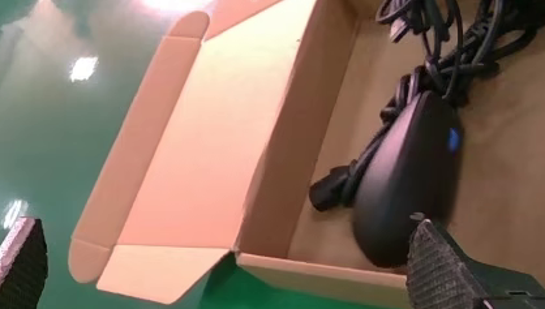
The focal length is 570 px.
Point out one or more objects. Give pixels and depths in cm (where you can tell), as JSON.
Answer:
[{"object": "power cord", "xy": [473, 26]}, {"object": "black mouse", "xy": [404, 181], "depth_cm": 32.4}]

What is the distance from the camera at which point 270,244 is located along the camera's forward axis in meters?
0.389

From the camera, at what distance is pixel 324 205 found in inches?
15.51

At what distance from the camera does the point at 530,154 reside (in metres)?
0.358

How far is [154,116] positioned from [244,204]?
21.4 centimetres

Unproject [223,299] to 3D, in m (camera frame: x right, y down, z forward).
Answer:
(-0.036, 0.105, 0.402)

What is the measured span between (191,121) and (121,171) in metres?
0.085

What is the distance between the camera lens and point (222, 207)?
402 mm

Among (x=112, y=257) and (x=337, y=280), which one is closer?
(x=337, y=280)

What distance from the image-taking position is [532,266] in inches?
12.74

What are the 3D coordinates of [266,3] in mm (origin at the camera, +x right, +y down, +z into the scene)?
(-7, -131, 515)

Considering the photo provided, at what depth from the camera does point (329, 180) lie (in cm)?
39.1

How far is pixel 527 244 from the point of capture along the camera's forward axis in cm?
33.1

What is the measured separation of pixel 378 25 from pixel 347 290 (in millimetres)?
227

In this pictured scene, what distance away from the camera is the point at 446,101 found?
0.363m

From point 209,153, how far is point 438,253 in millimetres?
325

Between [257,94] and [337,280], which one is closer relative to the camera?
[337,280]
